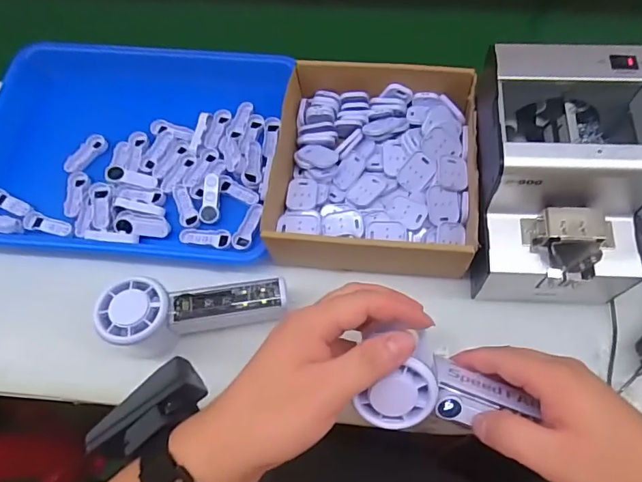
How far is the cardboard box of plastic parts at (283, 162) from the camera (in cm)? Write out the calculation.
Endpoints: (269, 172), (478, 172)
Real span ≈ 20.8 cm
Span in the image = 478 − 269 = 209 px
Focal length ≈ 460 px
Depth = focal length × real span / span in the image = 460 × 20.8 / 209 = 45.8 cm
